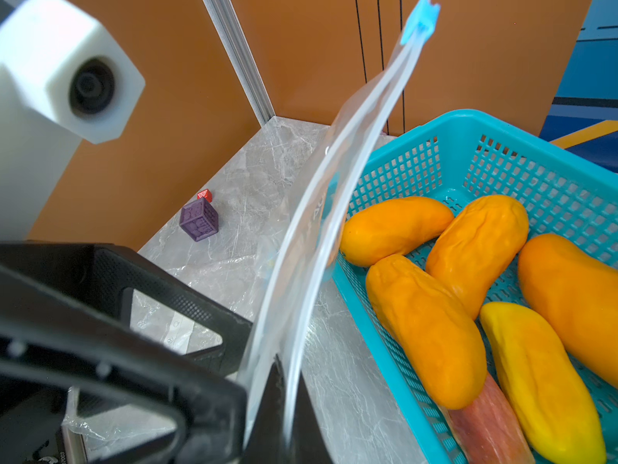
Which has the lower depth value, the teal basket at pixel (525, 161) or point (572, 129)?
The teal basket at pixel (525, 161).
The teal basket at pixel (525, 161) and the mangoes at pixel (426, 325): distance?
22.1 cm.
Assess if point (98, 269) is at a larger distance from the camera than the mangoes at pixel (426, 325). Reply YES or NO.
NO.
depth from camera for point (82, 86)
7.9 cm.
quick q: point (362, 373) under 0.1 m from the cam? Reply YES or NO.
NO.
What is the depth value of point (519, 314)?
26.8 cm.
